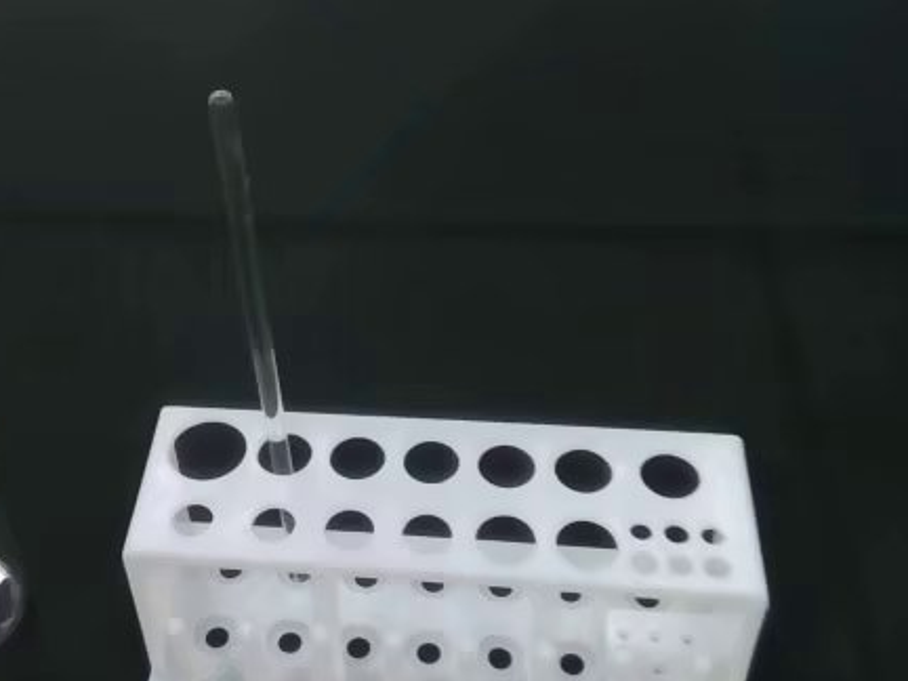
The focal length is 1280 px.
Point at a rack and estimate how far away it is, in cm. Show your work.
Pixel: (446, 572)
Opposite edges: (125, 562), (761, 562)
Apparent size = 761 - 125 = 636 px
Actual size ≈ 22.7 cm
Distance from the camera = focal length * actual size / apparent size = 1280 * 22.7 / 636 = 45.7 cm
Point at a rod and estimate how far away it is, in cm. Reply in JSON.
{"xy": [246, 274], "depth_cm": 46.0}
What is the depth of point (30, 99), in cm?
84.1
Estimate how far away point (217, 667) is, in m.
0.524
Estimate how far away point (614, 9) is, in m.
0.889
